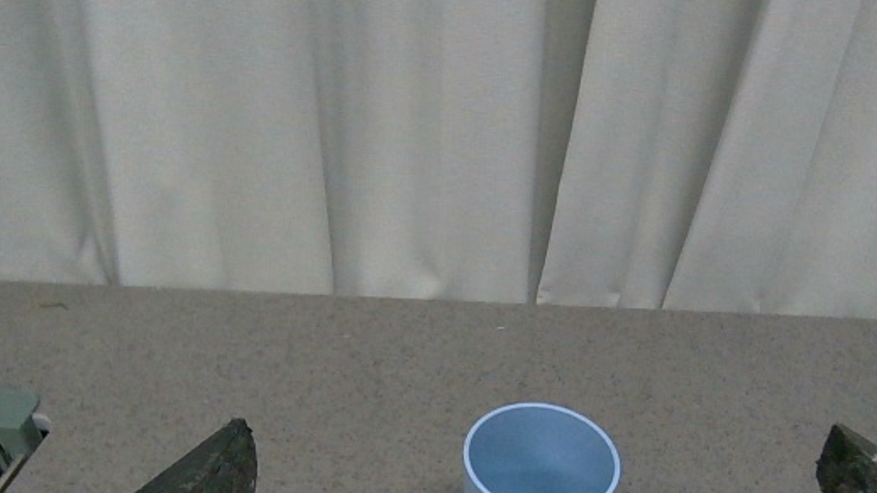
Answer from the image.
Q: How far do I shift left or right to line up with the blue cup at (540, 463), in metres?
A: 0.031 metres to the right.
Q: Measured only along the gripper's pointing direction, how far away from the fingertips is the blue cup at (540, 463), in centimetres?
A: Approximately 21.8 centimetres.
